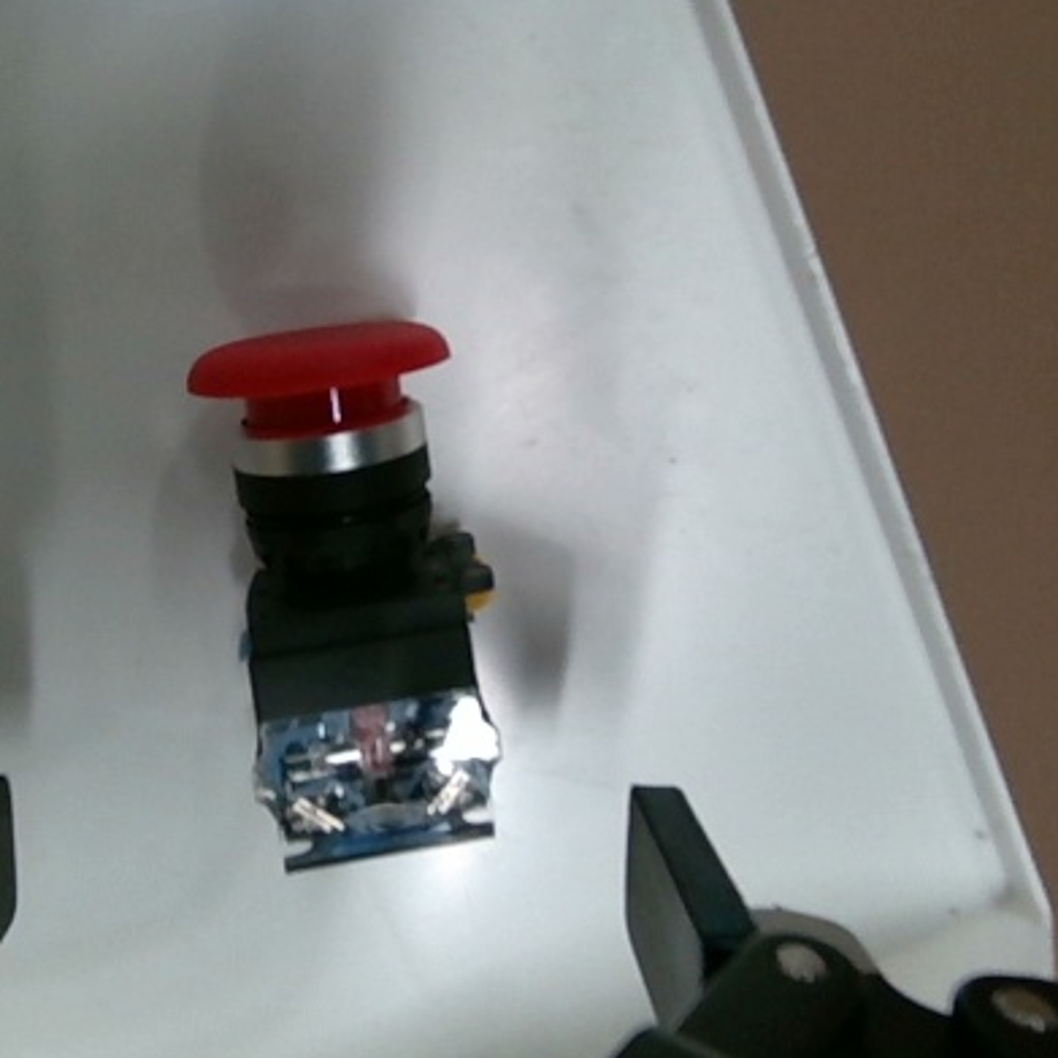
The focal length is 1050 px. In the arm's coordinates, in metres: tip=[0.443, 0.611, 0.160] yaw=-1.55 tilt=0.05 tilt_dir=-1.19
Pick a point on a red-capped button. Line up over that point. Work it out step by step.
Red-capped button: at (323, 377)
Spot straight below the gripper: (330, 810)
Gap right in the picture ≈ 0.000 m
Gap up in the picture ≈ 0.068 m
Picture right, in the arm's axes = (cos(yaw), sin(yaw)) = (cos(-1.55), sin(-1.55)) = (0.021, -1.000)
Picture up, in the arm's axes = (-sin(yaw), cos(yaw)) = (1.000, 0.021)
Move = gap right * picture right + gap up * picture up = 0.000 * (0.021, -1.000) + 0.068 * (1.000, 0.021) = (0.068, 0.001) m
Goal = tip + move = (0.443, 0.611) + (0.068, 0.001) = (0.511, 0.612) m
Distance to move = sqrt(0.068^2 + 0.001^2) = 0.068 m
Lined up already (within 0.02 m)? 0.068 >= 0.02, so no
